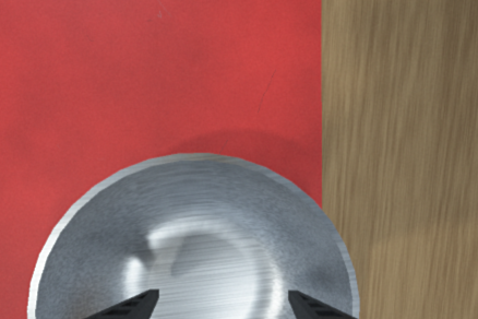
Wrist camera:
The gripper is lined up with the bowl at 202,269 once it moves eleven millimetres to the left and eight millimetres up.
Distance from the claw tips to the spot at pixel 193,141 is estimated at seventy-nine millimetres.
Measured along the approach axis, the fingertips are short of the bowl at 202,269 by fifteen millimetres.
